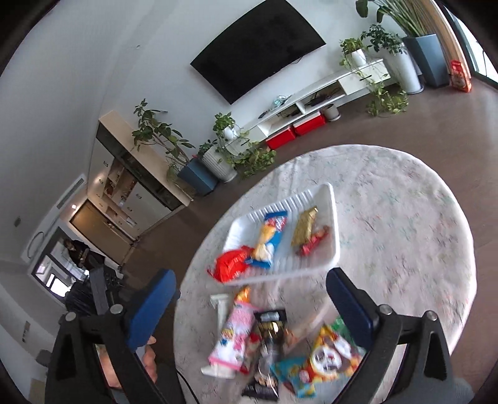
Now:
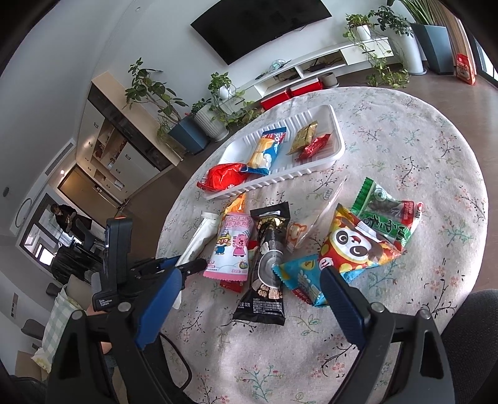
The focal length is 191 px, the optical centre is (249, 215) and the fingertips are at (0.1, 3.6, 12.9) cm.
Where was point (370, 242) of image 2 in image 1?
[341, 359]
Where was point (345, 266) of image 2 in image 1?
[317, 380]
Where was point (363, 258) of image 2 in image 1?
[332, 374]
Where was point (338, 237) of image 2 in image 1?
[316, 355]
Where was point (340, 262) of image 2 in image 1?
[313, 377]
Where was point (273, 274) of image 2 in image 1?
[270, 370]
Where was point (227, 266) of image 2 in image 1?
[228, 357]
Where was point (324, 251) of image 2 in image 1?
[305, 365]
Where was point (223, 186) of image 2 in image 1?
[230, 277]
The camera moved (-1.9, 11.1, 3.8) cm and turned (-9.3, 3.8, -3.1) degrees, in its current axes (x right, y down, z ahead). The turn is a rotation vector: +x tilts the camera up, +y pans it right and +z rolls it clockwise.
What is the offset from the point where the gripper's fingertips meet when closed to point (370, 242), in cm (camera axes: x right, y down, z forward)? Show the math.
Same point in image 1: (341, 359)
Lens distortion: too large to triangulate
Depth ≈ 13.3 cm
Right of the camera ≈ 9.9 cm
Down from the camera ≈ 2.2 cm
Offset = (right, down, depth) - fingertips = (9.9, 2.2, 13.3) - (0.1, 3.6, 12.9) = (9.8, -1.4, 0.4) cm
Is that point where the fingertips would close? no
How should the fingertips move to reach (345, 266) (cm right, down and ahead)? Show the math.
Same point in image 1: (317, 380)
Lens distortion: too large to triangulate
Depth ≈ 12.5 cm
Right of the camera ≈ 7.0 cm
Down from the camera ≈ 3.8 cm
Offset = (right, down, depth) - fingertips = (7.0, 3.8, 12.5) - (0.1, 3.6, 12.9) = (6.9, 0.2, -0.4) cm
Is that point where the fingertips would close? no
